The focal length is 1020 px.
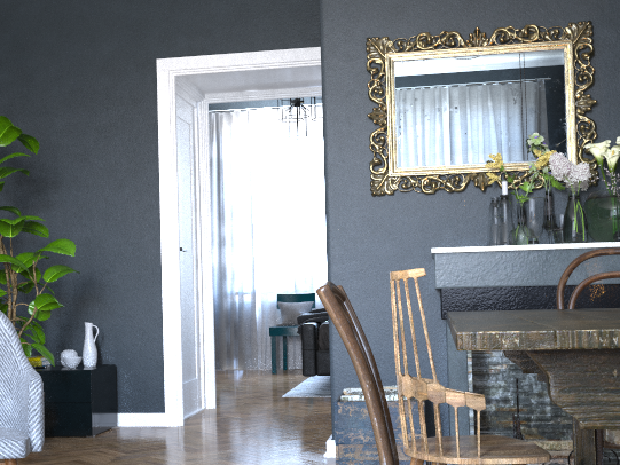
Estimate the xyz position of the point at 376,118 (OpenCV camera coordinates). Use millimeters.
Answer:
(316, -548, 4960)

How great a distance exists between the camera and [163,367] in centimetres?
622

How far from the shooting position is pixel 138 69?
250 inches

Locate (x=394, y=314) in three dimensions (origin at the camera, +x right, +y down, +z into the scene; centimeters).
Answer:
(22, 22, 274)

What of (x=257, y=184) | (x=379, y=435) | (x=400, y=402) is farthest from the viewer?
(x=257, y=184)

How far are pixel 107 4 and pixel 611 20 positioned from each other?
311 centimetres

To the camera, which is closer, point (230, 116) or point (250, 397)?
point (250, 397)

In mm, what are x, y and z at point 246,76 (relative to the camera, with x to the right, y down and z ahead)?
(-416, -1024, 6682)

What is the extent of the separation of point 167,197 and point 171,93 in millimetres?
650

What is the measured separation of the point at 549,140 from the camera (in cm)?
488

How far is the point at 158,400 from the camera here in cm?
621

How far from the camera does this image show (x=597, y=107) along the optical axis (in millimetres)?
4878

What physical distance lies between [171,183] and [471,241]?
6.97 ft

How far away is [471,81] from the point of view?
4934mm

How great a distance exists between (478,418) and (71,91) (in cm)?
452

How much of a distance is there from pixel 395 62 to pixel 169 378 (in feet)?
8.03

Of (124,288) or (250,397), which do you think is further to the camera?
(250,397)

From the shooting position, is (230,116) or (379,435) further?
(230,116)

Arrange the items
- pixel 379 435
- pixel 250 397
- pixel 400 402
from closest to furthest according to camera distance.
1. pixel 379 435
2. pixel 400 402
3. pixel 250 397

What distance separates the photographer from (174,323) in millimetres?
6189

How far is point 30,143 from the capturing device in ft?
18.0

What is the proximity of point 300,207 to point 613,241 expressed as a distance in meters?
6.37

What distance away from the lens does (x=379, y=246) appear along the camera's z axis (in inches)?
195
